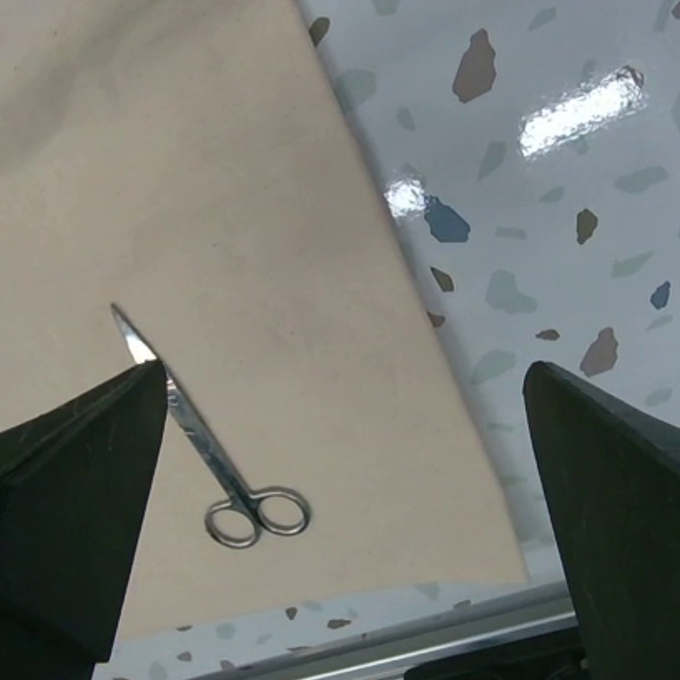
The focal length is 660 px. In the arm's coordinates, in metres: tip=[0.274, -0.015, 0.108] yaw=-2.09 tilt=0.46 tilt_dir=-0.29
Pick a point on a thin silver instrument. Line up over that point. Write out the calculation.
Thin silver instrument: pixel (246, 502)
Going straight down, the gripper lands at: (378, 233)
Offset right in the image ≈ -0.059 m
Offset up in the image ≈ -0.135 m
Image right, in the arm's axes = (cos(yaw), sin(yaw)) = (cos(-2.09), sin(-2.09)) = (-0.496, -0.868)
Image up, in the arm's axes = (-sin(yaw), cos(yaw)) = (0.868, -0.496)
Move = offset right · image right + offset up · image up = -0.059 · (-0.496, -0.868) + (-0.135) · (0.868, -0.496) = (-0.088, 0.118) m
Target = tip + move = (0.274, -0.015) + (-0.088, 0.118) = (0.186, 0.103) m
Distance to move = √((-0.088)² + 0.118²) = 0.147 m
Lined up before moving (within 0.02 m)? 0.147 ≥ 0.02, so no
